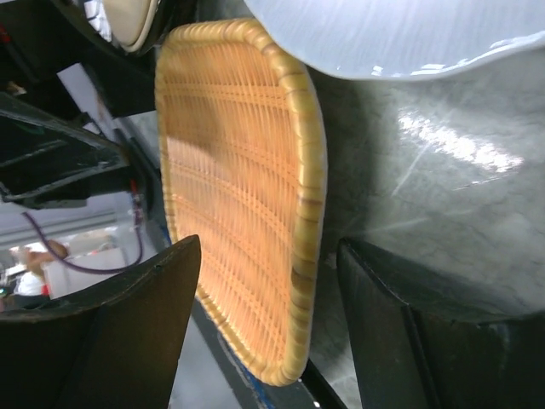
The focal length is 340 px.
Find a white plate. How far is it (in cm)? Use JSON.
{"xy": [410, 40], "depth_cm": 6.6}
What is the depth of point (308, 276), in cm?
13.6
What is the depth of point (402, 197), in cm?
12.0
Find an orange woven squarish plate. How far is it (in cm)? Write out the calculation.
Position in the image: (241, 129)
Edges: (232, 20), (261, 379)
Size in the image = √((261 − 232)² + (379 − 20)²) = 360 px
Actual size ≈ 18.8 cm
Depth = focal length × actual size / size in the image = 340 × 18.8 / 360 = 17.8 cm
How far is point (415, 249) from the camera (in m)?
0.120
